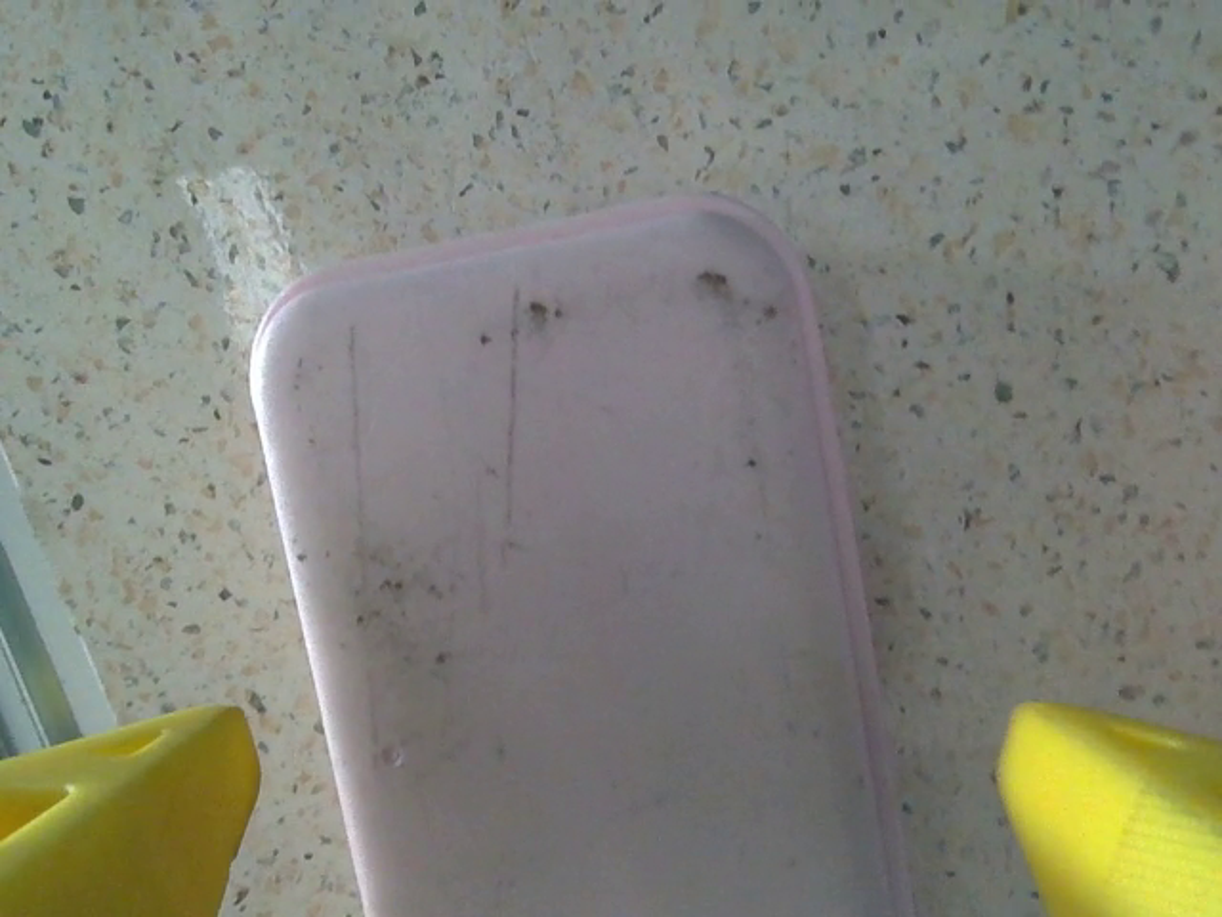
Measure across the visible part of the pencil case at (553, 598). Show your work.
Real size ≈ 9.1 cm
Edge pixels: (305, 641), (855, 546)
Size in the image = sqrt((855 - 305)^2 + (641 - 546)^2) = 558 px
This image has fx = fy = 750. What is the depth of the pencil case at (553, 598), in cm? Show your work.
Depth = focal length * real size / size in the image = 750 * 9.1 / 558 = 12.2 cm
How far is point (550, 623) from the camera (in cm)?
12.1
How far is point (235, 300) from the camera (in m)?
0.143
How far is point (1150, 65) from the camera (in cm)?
13.2
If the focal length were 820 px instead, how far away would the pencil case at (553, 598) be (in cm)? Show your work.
Depth = focal length * real size / size in the image = 820 * 9.1 / 558 = 13.4 cm
